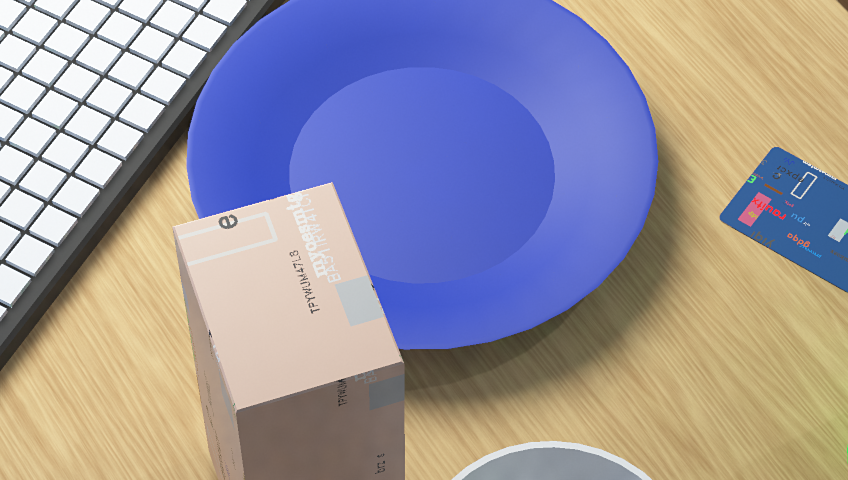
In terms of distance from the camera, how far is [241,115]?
1063mm

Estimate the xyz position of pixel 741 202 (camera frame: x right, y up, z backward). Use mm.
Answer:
(153, 18, -1053)

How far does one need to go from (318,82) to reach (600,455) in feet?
0.851

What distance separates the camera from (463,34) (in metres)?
1.097

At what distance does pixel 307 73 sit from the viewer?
1.085 meters

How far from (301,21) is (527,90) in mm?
118

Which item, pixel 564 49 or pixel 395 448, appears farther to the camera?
pixel 564 49

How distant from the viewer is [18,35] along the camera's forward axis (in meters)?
1.091

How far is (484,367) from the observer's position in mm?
1002

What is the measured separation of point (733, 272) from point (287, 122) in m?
0.228

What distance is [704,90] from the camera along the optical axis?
3.582 feet

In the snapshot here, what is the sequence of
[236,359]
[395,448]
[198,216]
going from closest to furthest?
1. [236,359]
2. [395,448]
3. [198,216]

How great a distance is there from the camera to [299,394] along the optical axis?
2.585 feet

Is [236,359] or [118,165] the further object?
[118,165]

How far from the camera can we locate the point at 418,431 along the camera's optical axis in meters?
0.983

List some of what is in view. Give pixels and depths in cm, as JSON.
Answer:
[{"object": "plate", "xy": [439, 151], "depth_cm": 106.5}]

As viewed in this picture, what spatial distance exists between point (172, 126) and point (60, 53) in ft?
0.237

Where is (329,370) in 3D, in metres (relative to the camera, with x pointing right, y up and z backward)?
(-0.034, -0.047, -0.793)
